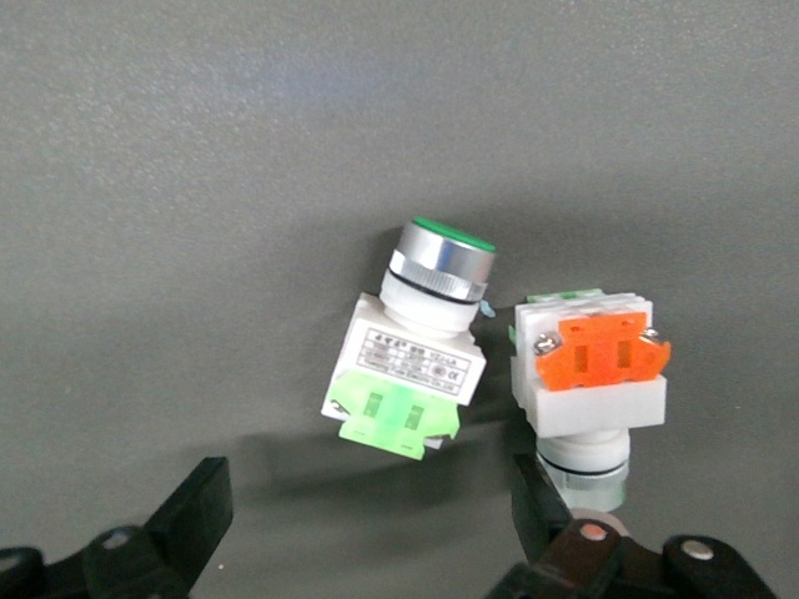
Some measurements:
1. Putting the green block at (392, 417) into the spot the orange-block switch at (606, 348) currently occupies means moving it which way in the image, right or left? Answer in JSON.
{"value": "right"}
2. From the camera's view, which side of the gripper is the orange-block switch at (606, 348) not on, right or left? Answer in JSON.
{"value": "left"}
